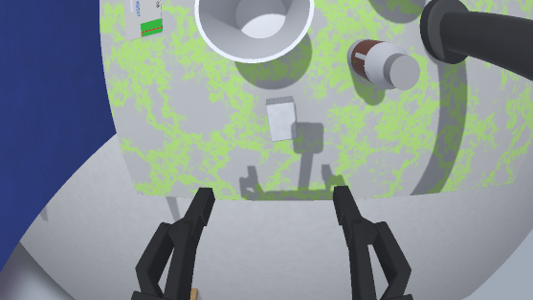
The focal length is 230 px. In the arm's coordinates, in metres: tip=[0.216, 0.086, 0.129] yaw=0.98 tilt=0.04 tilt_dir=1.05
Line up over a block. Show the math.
Block: pixel (281, 118)
Spot straight below the gripper: (272, 128)
Offset right in the picture ≈ 0.011 m
Offset up in the picture ≈ 0.012 m
Picture right, in the arm's axes = (cos(yaw), sin(yaw)) = (cos(0.98), sin(0.98)) = (0.557, 0.830)
Picture up, in the arm's axes = (-sin(yaw), cos(yaw)) = (-0.830, 0.557)
Move = offset right × picture right + offset up × picture up = 0.011 × (0.557, 0.830) + 0.012 × (-0.830, 0.557) = (-0.004, 0.016) m
New position = tip + move = (0.216, 0.086) + (-0.004, 0.016) = (0.212, 0.102) m
Distance to move = √((-0.004)² + 0.016²) = 0.016 m
Lined up before the move (within 0.02 m)? 0.016 < 0.02, so yes
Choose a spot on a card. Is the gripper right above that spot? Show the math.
Card: pixel (143, 3)
Spot straight below the gripper: (272, 128)
Offset right in the picture ≈ -0.150 m
Offset up in the picture ≈ 0.162 m
Picture right, in the arm's axes = (cos(yaw), sin(yaw)) = (cos(0.98), sin(0.98)) = (0.557, 0.830)
Picture up, in the arm's axes = (-sin(yaw), cos(yaw)) = (-0.830, 0.557)
Move = offset right × picture right + offset up × picture up = -0.150 × (0.557, 0.830) + 0.162 × (-0.830, 0.557) = (-0.218, -0.034) m
New position = tip + move = (0.216, 0.086) + (-0.218, -0.034) = (-0.002, 0.052) m
Distance to move = √((-0.218)² + (-0.034)²) = 0.221 m
Lined up (within 0.02 m)? 0.221 ≥ 0.02, so no
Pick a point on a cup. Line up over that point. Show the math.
Cup: pixel (254, 7)
Spot straight below the gripper: (272, 128)
Offset right in the picture ≈ -0.017 m
Offset up in the picture ≈ 0.134 m
Picture right, in the arm's axes = (cos(yaw), sin(yaw)) = (cos(0.98), sin(0.98)) = (0.557, 0.830)
Picture up, in the arm's axes = (-sin(yaw), cos(yaw)) = (-0.830, 0.557)
Move = offset right × picture right + offset up × picture up = -0.017 × (0.557, 0.830) + 0.134 × (-0.830, 0.557) = (-0.121, 0.061) m
New position = tip + move = (0.216, 0.086) + (-0.121, 0.061) = (0.095, 0.147) m
Distance to move = √((-0.121)² + 0.061²) = 0.136 m
Lined up before the move (within 0.02 m)? 0.136 ≥ 0.02, so no
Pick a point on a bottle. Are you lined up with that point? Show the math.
Bottle: pixel (384, 64)
Spot straight below the gripper: (272, 128)
Offset right in the picture ≈ 0.095 m
Offset up in the picture ≈ 0.083 m
Picture right, in the arm's axes = (cos(yaw), sin(yaw)) = (cos(0.98), sin(0.98)) = (0.557, 0.830)
Picture up, in the arm's axes = (-sin(yaw), cos(yaw)) = (-0.830, 0.557)
Move = offset right × picture right + offset up × picture up = 0.095 × (0.557, 0.830) + 0.083 × (-0.830, 0.557) = (-0.016, 0.125) m
New position = tip + move = (0.216, 0.086) + (-0.016, 0.125) = (0.200, 0.211) m
Distance to move = √((-0.016)² + 0.125²) = 0.126 m
Lined up (within 0.02 m)? 0.126 ≥ 0.02, so no
